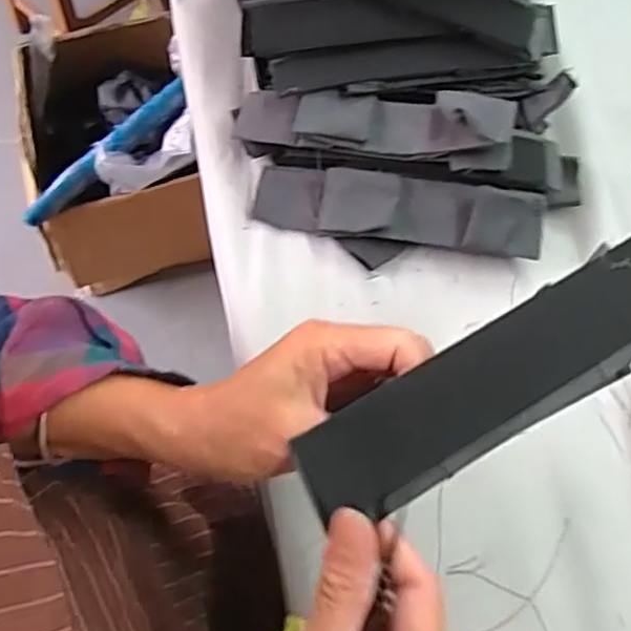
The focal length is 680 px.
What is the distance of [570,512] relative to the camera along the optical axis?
0.405 m

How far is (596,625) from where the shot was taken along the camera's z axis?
38.8 cm

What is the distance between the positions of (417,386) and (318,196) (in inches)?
8.17

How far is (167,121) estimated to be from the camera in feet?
3.564

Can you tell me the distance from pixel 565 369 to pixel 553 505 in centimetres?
13.4

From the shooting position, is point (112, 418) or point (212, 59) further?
point (212, 59)

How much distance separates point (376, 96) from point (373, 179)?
0.061 m

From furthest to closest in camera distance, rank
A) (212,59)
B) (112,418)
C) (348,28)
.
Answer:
(212,59) → (348,28) → (112,418)

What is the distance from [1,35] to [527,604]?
160.7cm

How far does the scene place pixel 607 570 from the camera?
0.395 m

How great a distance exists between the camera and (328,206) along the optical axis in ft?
1.524

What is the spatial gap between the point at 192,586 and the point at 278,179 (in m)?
0.262

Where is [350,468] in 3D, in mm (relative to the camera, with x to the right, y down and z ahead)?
(15, 59, 304)

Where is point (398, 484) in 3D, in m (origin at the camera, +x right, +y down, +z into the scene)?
(0.035, 0.066, 0.304)

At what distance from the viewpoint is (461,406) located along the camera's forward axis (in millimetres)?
303

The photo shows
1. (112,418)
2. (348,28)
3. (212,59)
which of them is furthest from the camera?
(212,59)

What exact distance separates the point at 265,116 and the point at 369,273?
0.135m

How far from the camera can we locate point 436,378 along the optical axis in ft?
0.998

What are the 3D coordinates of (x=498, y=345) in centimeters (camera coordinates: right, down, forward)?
(8.0, 1.0, 30.3)

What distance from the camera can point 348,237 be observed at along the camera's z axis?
18.33 inches

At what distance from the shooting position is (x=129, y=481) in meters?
0.456
